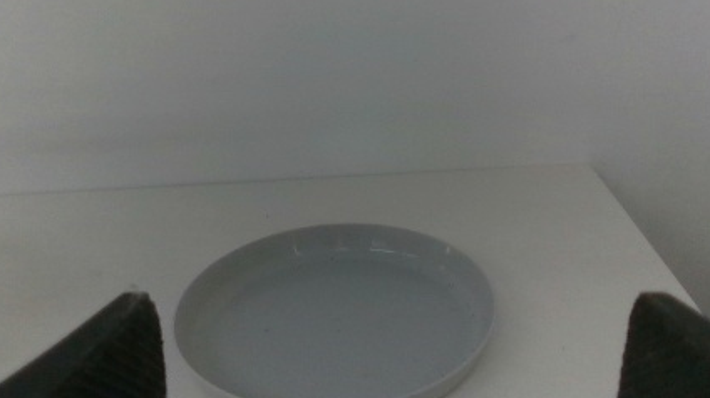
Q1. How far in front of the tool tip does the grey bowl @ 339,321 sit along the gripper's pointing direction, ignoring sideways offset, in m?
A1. I'd say 0.292 m.

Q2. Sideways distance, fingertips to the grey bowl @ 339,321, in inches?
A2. My estimate is 0.7 in to the left.

